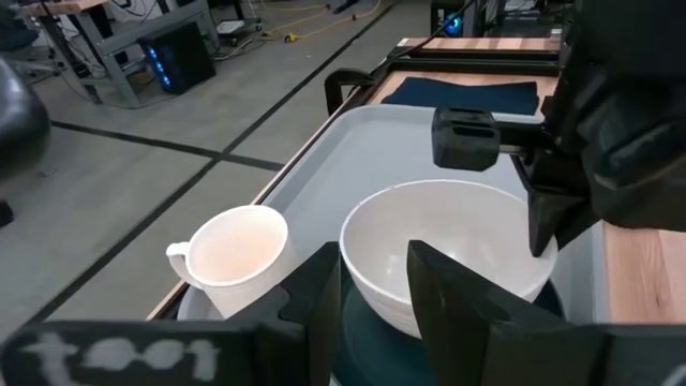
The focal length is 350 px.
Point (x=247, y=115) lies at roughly 8.4 feet from the camera.
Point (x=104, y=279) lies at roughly 5.0 feet from the camera.
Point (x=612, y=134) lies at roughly 0.5 feet from the camera.
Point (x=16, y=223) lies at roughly 6.4 feet from the camera.
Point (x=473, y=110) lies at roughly 0.7 feet from the camera.
